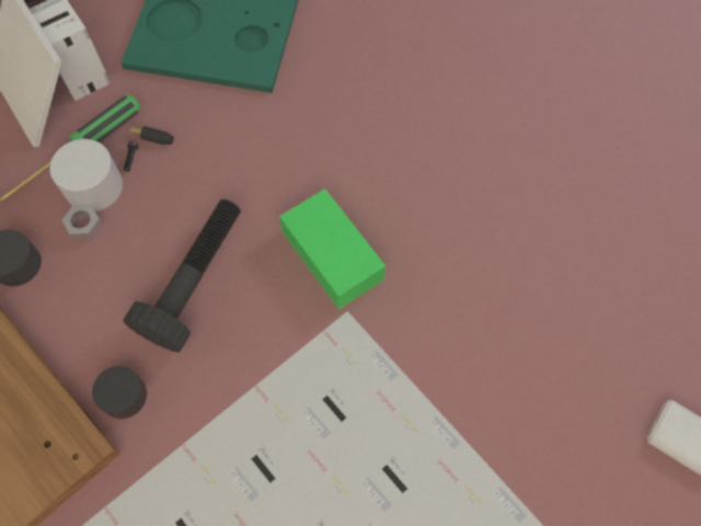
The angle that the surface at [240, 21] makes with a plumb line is 88 deg.
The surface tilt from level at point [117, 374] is 0 deg.
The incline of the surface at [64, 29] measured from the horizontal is 0 deg.
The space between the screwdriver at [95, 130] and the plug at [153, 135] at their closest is 8 millimetres.
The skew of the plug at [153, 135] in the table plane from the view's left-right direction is 17 deg.
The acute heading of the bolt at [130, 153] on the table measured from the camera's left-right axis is 84 deg.
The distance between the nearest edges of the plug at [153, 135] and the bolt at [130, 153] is 5 millimetres.
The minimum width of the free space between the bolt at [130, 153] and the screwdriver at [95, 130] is 17 millimetres.
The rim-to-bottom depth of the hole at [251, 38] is 6 millimetres.
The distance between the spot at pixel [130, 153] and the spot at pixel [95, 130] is 35 millimetres.
